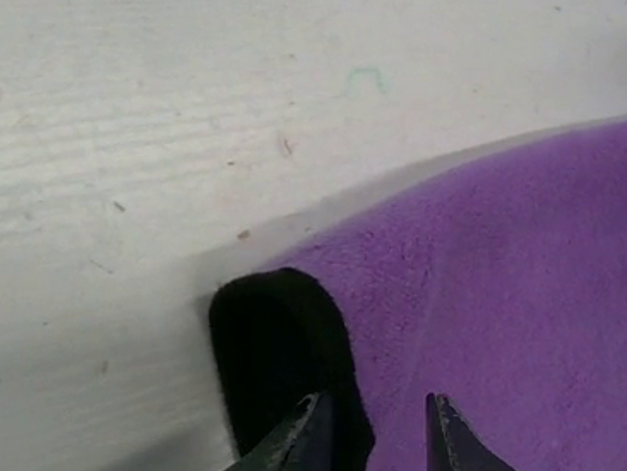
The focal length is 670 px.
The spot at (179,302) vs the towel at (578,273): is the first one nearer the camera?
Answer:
yes
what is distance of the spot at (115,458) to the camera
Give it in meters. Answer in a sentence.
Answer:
In camera coordinates, the spot at (115,458) has a depth of 0.171m.
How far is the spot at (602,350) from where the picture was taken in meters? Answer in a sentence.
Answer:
In camera coordinates, the spot at (602,350) has a depth of 0.241m.
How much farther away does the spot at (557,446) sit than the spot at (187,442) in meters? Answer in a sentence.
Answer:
Taking the spot at (187,442) as the reference, the spot at (557,446) is farther away by 0.047m.
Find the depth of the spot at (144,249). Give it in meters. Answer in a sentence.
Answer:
The distance from the camera to the spot at (144,249) comes out to 0.179m.
